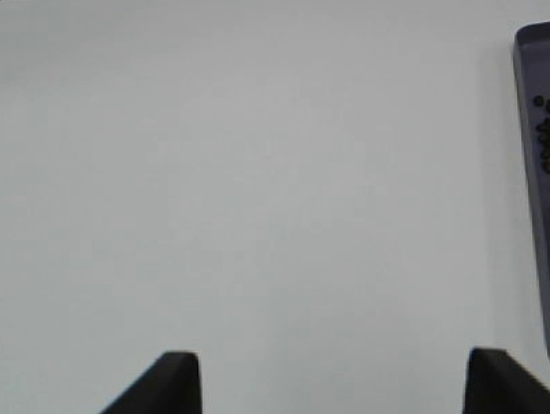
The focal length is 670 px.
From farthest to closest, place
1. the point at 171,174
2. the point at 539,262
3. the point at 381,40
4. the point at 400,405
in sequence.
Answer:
1. the point at 381,40
2. the point at 171,174
3. the point at 539,262
4. the point at 400,405

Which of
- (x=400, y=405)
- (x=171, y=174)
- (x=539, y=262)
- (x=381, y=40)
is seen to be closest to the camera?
(x=400, y=405)

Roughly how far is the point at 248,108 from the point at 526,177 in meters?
0.230

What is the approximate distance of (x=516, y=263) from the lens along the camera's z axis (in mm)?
440

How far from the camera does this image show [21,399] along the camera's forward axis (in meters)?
0.406

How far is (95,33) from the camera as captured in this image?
0.654 m

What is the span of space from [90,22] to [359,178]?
326mm

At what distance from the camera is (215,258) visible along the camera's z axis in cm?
46.4

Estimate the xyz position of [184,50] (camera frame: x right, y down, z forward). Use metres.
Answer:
(-0.082, -0.142, 0.629)

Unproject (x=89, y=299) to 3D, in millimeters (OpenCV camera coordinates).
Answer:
(-119, 60, 449)

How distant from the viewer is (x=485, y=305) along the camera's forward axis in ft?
1.382

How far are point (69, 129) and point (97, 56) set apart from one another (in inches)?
3.81

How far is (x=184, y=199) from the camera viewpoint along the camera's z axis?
19.80 inches

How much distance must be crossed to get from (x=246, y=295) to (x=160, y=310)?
0.055 m

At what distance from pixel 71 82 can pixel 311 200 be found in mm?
253

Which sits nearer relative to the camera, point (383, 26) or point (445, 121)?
point (445, 121)

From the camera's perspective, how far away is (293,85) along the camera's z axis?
0.583m

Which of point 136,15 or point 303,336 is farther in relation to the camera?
point 136,15

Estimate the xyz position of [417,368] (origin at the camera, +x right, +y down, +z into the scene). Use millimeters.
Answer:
(85, 96, 396)

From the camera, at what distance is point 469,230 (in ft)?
1.515

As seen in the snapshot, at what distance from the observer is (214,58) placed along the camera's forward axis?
61.8cm

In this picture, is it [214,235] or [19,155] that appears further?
[19,155]

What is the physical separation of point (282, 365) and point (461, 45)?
1.162 feet
